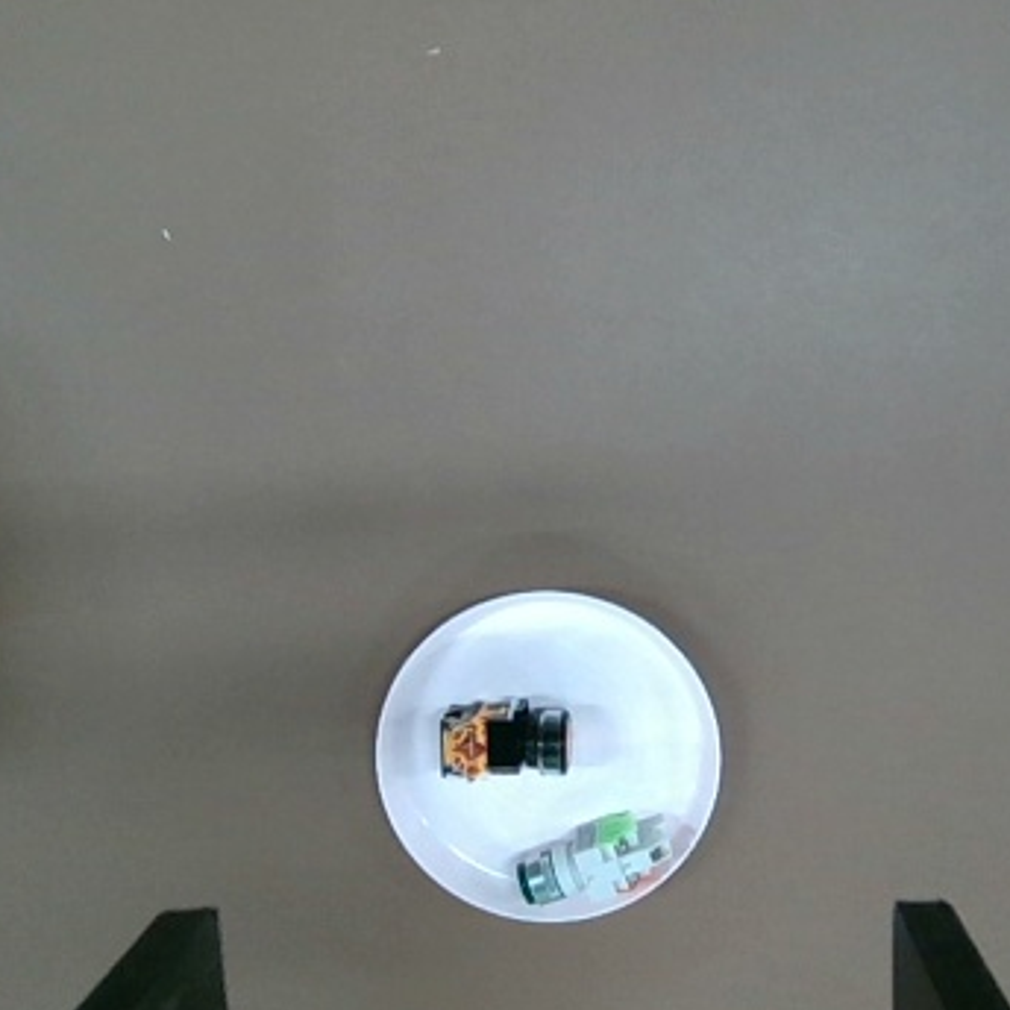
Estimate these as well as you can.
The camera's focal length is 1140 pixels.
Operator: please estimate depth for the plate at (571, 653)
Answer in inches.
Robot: roughly 24.1 inches
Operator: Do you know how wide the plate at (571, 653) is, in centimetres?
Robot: roughly 18.3 centimetres
